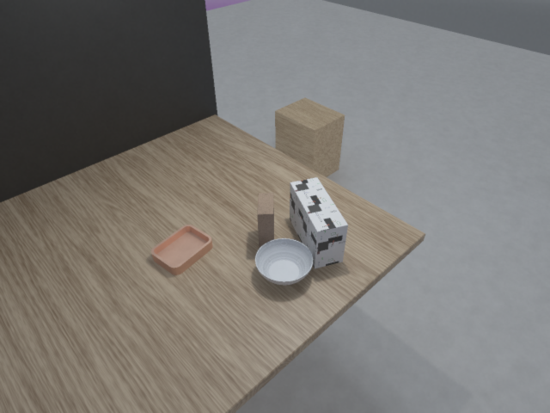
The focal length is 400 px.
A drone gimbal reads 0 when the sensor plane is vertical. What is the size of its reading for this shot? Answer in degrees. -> 40
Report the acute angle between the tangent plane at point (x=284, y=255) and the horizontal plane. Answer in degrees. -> 44
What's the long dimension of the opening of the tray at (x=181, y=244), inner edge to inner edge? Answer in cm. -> 12.3
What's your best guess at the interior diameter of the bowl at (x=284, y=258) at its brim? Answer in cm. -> 13.5
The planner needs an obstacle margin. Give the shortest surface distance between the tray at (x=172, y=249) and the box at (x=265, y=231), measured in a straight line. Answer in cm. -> 12.3
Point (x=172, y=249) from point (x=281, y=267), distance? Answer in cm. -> 29.0
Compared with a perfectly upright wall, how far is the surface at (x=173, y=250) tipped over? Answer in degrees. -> 90
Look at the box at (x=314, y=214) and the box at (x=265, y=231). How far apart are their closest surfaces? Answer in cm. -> 5.4
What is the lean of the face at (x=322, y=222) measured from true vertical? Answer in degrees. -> 90
